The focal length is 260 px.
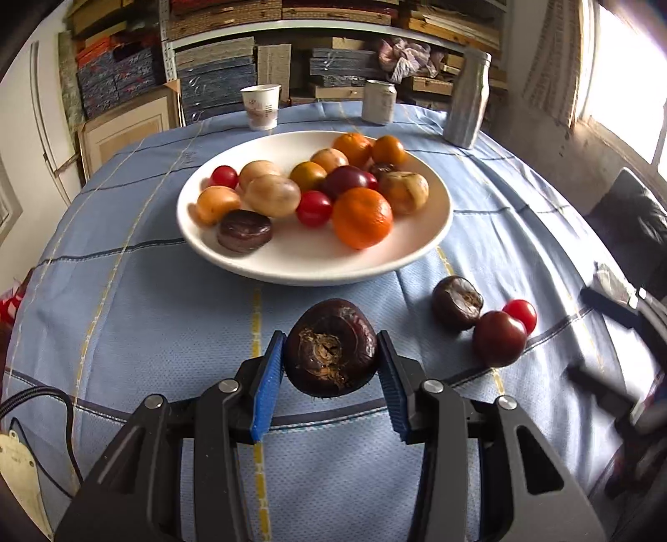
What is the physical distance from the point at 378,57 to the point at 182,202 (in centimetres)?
133.8

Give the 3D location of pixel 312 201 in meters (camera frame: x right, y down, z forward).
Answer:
(-0.014, -0.057, 0.195)

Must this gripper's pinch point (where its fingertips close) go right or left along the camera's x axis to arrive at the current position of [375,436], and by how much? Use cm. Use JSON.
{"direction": "right", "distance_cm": 2.5}

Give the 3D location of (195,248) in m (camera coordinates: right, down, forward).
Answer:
(-0.090, -0.018, 0.155)

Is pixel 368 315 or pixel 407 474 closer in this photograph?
pixel 407 474

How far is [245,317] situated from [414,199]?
6.43 inches

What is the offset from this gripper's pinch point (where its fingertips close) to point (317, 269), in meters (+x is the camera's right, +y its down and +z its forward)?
(-0.009, -0.039, 0.053)

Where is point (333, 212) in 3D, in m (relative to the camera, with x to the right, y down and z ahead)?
(0.003, -0.046, 0.182)

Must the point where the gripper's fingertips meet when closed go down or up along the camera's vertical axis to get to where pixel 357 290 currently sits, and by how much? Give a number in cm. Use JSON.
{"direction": "up", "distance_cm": 2.3}

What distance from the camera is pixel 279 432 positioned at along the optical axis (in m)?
0.121

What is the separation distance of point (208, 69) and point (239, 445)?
1395mm

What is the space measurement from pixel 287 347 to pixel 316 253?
97 millimetres

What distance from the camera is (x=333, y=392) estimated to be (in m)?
0.102

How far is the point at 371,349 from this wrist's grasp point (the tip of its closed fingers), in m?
0.029

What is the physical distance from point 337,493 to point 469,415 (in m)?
0.086

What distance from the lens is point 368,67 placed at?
0.980 meters

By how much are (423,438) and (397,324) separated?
4.12 inches

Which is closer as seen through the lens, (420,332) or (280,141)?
(420,332)

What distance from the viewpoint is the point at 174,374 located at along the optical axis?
136 mm

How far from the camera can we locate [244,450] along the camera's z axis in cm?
11.2

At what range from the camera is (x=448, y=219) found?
0.185 m

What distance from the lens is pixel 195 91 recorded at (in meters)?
0.888

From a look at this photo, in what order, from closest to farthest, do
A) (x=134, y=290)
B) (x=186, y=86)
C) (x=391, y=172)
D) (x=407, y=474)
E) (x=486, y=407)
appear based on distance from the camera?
(x=486, y=407) < (x=407, y=474) < (x=134, y=290) < (x=391, y=172) < (x=186, y=86)

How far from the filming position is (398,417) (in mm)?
75

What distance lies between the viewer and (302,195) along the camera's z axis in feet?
0.651

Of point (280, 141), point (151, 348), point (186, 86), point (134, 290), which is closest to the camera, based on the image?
point (151, 348)

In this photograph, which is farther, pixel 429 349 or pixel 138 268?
pixel 138 268
